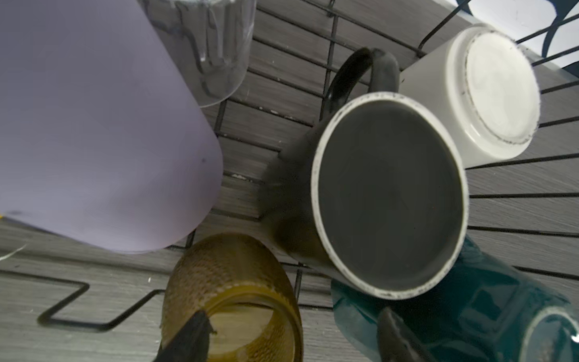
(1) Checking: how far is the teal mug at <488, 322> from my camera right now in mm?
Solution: 108 millimetres
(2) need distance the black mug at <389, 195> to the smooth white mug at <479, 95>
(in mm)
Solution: 101 millimetres
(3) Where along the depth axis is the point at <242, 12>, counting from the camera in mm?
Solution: 128 millimetres
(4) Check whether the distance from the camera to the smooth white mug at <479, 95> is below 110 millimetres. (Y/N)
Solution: N
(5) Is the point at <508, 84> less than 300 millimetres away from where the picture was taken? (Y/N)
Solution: Y
